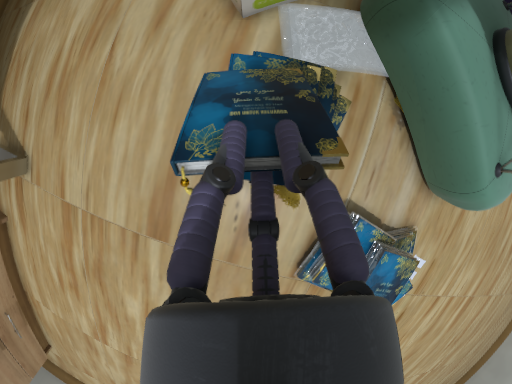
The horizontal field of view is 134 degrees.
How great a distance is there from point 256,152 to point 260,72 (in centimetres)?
13.4

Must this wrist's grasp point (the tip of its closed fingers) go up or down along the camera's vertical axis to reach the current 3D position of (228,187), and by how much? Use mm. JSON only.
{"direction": "down", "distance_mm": 22}

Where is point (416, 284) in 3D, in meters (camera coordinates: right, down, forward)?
(0.485, 0.279, 0.497)

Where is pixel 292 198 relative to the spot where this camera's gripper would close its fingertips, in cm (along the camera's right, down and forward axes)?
(4.9, 3.3, 18.2)

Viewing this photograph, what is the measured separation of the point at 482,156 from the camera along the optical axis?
217 mm

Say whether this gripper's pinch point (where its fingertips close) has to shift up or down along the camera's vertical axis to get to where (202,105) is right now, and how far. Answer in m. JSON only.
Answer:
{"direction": "up", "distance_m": 0.046}

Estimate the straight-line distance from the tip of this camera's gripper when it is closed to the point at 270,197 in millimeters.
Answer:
28

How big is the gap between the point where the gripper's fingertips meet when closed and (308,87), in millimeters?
103

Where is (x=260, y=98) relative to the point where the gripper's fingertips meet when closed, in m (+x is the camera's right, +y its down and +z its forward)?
(0.000, -0.053, 0.041)

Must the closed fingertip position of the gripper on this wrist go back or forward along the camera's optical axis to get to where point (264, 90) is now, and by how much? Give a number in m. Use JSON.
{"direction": "forward", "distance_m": 0.051}

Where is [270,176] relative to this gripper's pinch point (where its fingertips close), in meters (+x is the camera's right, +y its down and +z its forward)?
(0.006, 0.014, 0.005)

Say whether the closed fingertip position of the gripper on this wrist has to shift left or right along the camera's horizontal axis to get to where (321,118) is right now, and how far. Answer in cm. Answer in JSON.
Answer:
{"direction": "right", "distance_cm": 4.4}

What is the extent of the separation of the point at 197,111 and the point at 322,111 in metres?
0.096

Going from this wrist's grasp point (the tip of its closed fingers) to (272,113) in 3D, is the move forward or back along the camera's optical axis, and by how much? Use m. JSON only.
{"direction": "forward", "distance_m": 0.025}

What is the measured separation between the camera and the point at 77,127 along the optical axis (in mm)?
382

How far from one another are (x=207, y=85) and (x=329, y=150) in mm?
137

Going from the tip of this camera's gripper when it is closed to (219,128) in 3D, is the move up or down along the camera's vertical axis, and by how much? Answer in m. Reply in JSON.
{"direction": "up", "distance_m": 0.019}

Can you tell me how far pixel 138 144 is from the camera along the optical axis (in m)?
0.397

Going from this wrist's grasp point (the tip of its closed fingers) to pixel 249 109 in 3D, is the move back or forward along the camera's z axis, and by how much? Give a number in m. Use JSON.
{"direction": "forward", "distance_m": 0.029}

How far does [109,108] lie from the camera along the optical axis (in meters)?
0.375
